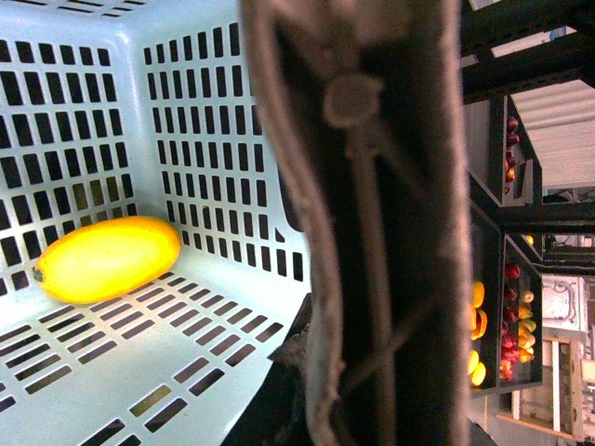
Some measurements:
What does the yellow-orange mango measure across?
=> 59 mm wide.
